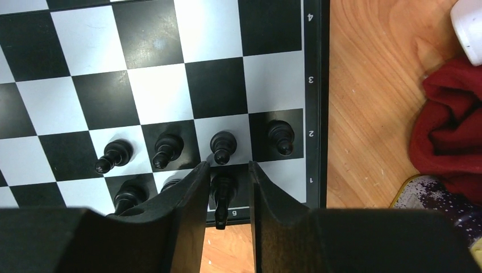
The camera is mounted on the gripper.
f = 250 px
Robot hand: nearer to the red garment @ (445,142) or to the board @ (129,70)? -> The board.
